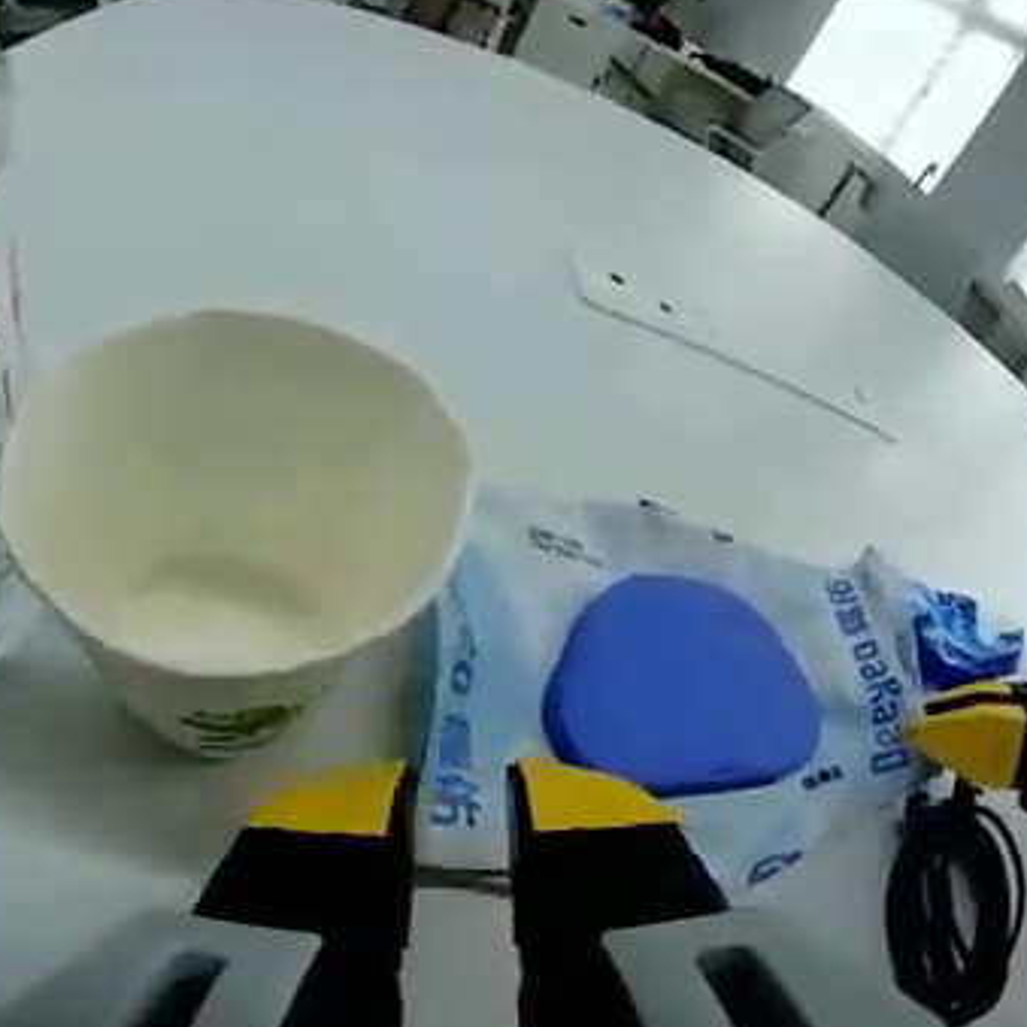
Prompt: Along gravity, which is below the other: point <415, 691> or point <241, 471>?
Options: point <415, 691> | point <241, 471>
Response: point <415, 691>

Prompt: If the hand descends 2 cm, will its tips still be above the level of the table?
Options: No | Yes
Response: Yes

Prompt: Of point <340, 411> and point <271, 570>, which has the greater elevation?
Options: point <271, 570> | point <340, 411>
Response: point <340, 411>

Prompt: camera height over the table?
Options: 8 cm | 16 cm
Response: 16 cm

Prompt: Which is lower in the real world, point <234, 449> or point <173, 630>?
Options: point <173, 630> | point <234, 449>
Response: point <173, 630>

